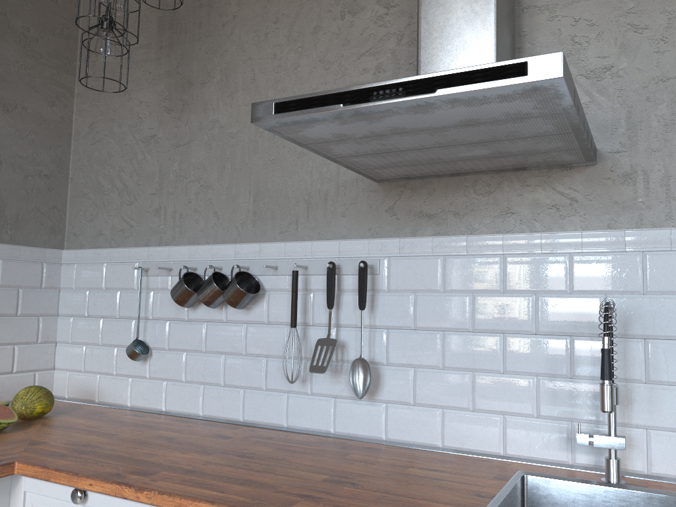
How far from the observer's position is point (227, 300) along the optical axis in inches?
82.0

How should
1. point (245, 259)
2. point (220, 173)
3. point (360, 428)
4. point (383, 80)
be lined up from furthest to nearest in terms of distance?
point (220, 173), point (245, 259), point (383, 80), point (360, 428)

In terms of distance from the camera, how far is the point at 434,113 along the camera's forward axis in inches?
50.8

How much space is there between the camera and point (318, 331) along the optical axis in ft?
6.66

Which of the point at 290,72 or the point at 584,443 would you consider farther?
the point at 290,72

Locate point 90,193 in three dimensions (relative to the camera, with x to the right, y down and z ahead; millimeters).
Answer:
(-1252, -277, 2680)

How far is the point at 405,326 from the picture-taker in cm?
189

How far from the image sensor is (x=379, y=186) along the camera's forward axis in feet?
6.64

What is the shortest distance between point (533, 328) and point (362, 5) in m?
1.30

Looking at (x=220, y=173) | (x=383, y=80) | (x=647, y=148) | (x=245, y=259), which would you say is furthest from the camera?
(x=220, y=173)

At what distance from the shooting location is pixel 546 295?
171 centimetres

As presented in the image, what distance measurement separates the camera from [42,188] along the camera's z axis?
263 cm

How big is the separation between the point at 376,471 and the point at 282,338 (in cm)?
69

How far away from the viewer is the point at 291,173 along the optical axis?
86.4 inches

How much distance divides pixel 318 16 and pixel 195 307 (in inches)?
47.6

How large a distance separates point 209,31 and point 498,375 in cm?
181

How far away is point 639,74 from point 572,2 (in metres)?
0.31

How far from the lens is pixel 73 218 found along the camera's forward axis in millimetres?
2714

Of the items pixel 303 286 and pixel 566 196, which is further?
pixel 303 286

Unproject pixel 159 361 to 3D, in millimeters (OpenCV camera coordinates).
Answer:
(-817, 432, 2342)

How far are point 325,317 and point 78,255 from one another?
1.30 meters

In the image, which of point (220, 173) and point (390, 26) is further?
point (220, 173)

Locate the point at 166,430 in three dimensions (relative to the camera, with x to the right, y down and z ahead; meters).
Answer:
(-0.67, 0.60, 1.99)
